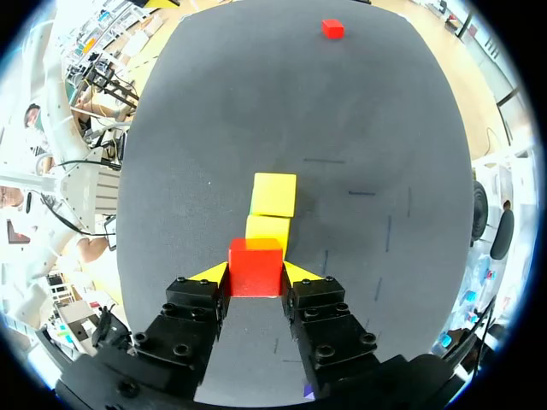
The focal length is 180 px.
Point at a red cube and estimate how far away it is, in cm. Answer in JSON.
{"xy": [255, 262], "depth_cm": 9.3}
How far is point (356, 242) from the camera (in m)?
0.193
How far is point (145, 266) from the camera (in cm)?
25.6
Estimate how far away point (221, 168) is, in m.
0.234
